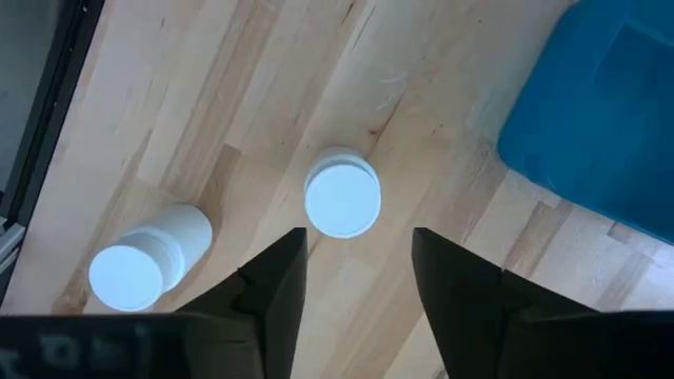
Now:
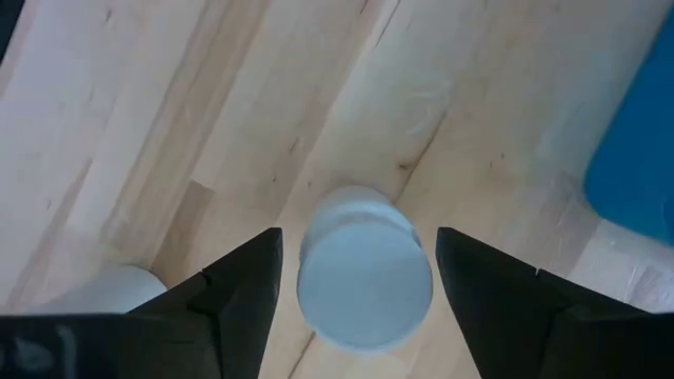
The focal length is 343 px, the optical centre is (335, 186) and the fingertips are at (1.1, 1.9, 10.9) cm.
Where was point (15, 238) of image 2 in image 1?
[99, 186]
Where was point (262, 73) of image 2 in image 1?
[274, 67]
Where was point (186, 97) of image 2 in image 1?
[219, 85]
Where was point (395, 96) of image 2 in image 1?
[367, 83]
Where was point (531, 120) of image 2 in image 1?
[461, 100]
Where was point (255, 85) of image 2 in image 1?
[268, 76]
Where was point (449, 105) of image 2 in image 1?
[405, 90]
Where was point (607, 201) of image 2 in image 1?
[513, 157]
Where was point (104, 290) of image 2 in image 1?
[163, 221]
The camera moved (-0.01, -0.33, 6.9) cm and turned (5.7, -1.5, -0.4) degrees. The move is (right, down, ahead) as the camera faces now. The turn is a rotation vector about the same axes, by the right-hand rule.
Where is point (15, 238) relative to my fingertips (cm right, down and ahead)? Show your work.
Match in image 1: (99, 186)
Lens distortion: small
With the camera's turn undone = (99, 186) rotated by (-5.7, 1.5, 0.4) degrees = (111, 218)
Shift in x = 111 - 15 = 96 px
Pixels from centre = 111 - 335 = -224 px
Depth = (focal length × move right - pixels from centre × move ahead) / shift = (343 × (-0.01) - (-224) × 6.9) / 96 = (-3.43 - (-1545.6)) / 96 = 1542.17 / 96 = 16.1 cm
Right of the camera ≈ -15.3 cm
Down from the camera ≈ 2.5 cm
Offset = (right, down, depth) - fingertips = (-15.3, 2.5, 16.1) - (1.1, 1.9, 10.9) = (-16.4, 0.6, 5.2) cm
Between the fingers? no
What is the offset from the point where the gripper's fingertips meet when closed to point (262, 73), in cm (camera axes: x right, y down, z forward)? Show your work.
Match in image 1: (274, 67)
Lens distortion: small
With the camera's turn undone = (274, 67) rotated by (-5.7, 1.5, 0.4) degrees = (286, 104)
Shift in y = 104 - 73 = 31 px
Pixels from centre = 104 - 186 = -82 px
Depth = (focal length × move down - pixels from centre × move ahead) / shift = (343 × (-0.33) - (-82) × 6.9) / 31 = (-113.19 - (-565.8)) / 31 = 452.61 / 31 = 14.6 cm
Right of the camera = (x - centre x) × depth / focal length = (262 - 335) × 14.6 / 343 = -3.1 cm
Down from the camera = (y - centre y) × depth / focal length = (73 - 186) × 14.6 / 343 = -4.8 cm
Offset = (right, down, depth) - fingertips = (-3.1, -4.8, 14.6) - (1.1, 1.9, 10.9) = (-4.2, -6.7, 3.7) cm
Between the fingers? no
